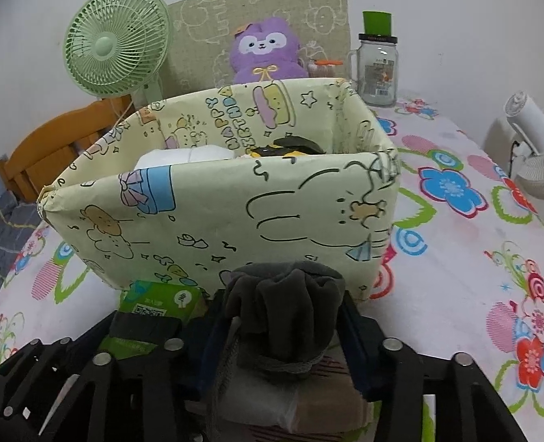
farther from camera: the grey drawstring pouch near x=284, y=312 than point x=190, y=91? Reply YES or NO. NO
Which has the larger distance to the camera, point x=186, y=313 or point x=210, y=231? point x=186, y=313
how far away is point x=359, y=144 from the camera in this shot around 11.0 cm
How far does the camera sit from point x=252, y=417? around 9.1 cm
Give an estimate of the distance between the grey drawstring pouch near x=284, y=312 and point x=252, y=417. around 5.9 cm
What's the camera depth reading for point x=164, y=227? around 10.3 cm
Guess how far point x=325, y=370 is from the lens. around 11.2 cm
